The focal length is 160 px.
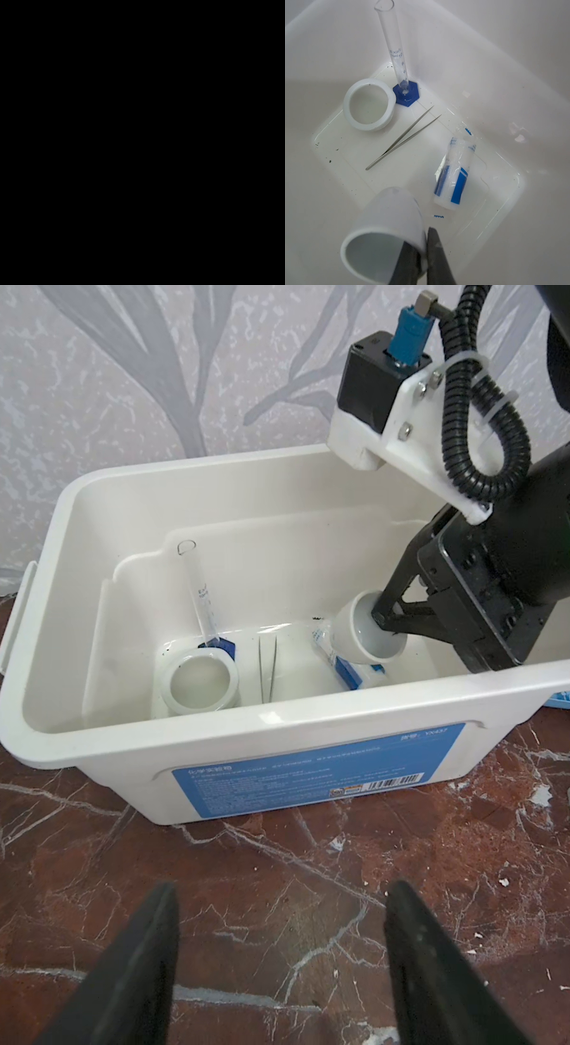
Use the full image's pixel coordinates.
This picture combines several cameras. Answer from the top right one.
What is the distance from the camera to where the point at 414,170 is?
0.746ft

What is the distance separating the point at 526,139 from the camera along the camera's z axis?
0.19 meters

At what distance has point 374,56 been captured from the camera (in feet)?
0.80

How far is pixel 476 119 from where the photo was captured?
22.5cm

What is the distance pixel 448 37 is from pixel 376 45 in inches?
4.95

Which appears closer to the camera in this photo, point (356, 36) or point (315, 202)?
point (315, 202)

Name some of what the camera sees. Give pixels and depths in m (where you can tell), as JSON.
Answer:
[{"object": "clear cylinder", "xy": [397, 59]}, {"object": "white cup", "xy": [367, 104], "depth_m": 0.224}, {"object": "metal tweezers", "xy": [388, 151], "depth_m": 0.232}, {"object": "blue-labelled bottle", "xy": [454, 175], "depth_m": 0.196}]

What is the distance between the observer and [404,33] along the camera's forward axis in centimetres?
19.9

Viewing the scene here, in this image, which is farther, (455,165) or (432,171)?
(432,171)

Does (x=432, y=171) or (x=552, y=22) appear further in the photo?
(x=432, y=171)

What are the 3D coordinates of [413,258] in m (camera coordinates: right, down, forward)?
(-0.006, 0.048, 0.070)

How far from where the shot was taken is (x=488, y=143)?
23.4cm

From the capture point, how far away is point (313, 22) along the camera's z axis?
0.16m

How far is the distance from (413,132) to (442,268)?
186mm

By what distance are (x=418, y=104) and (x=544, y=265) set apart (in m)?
0.21

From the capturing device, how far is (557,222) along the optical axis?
142 mm

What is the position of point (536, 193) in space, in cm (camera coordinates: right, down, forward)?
(12.2, 5.4, 18.7)

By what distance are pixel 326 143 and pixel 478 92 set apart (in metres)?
0.22
